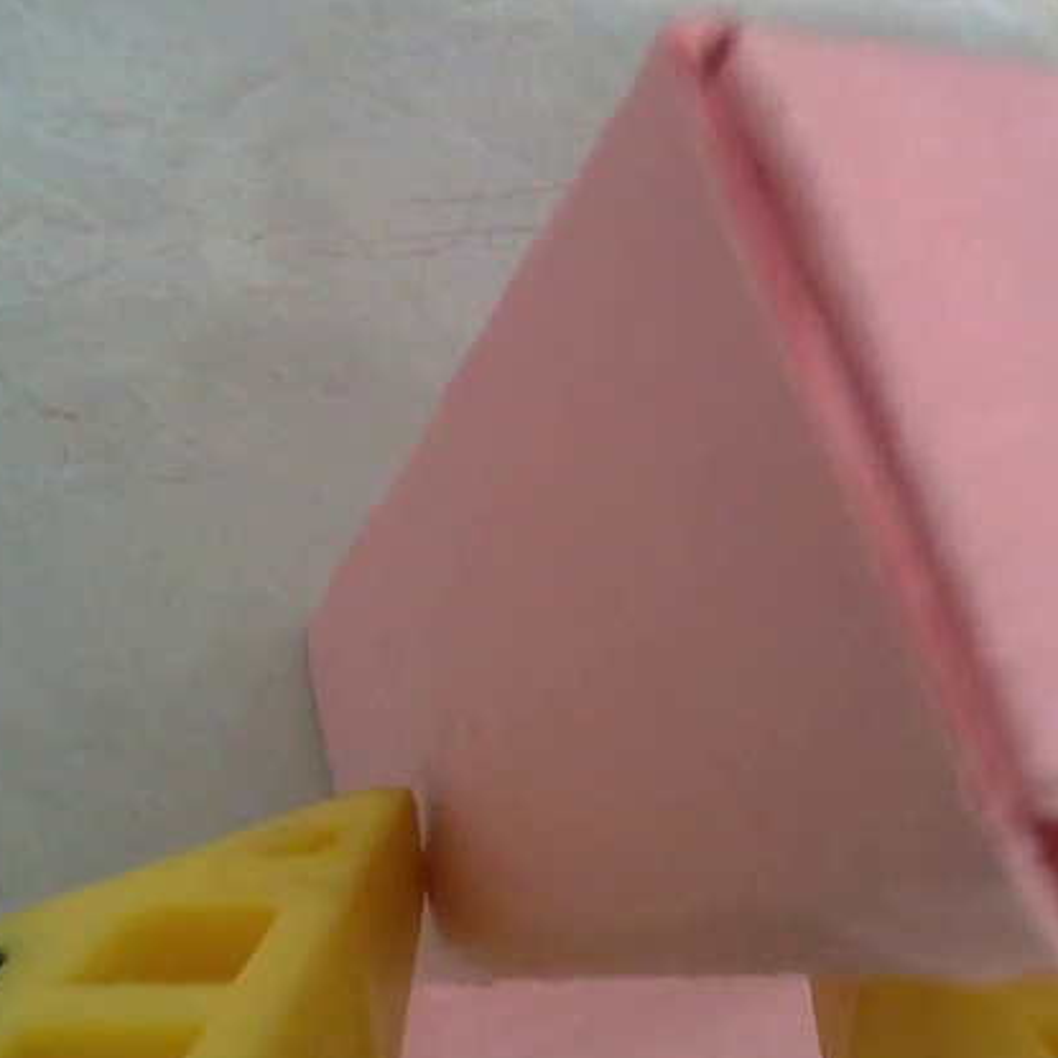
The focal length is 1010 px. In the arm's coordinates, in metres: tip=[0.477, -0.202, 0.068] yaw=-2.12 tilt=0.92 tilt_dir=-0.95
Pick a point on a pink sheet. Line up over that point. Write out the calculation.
Pink sheet: at (878, 539)
Spot straight below the gripper: (608, 846)
Error right in the image ~ -0.016 m, after correcting for the viewing angle (in raw pixels, the point is right of the landing spot)
Error up in the image ~ 0.013 m
Image right, in the arm's axes = (cos(yaw), sin(yaw)) = (cos(-2.12), sin(-2.12)) = (-0.522, -0.853)
Image up, in the arm's axes = (-sin(yaw), cos(yaw)) = (0.853, -0.522)
Move = error right * image right + error up * image up = -0.016 * (-0.522, -0.853) + 0.013 * (0.853, -0.522) = (0.019, 0.007) m
Goal = tip + move = (0.477, -0.202) + (0.019, 0.007) = (0.496, -0.195) m
Distance to move = sqrt(0.019**2 + 0.007**2) = 0.02025 m
Lined up before moving (within 0.02 m)? 0.02025 >= 0.02, so no
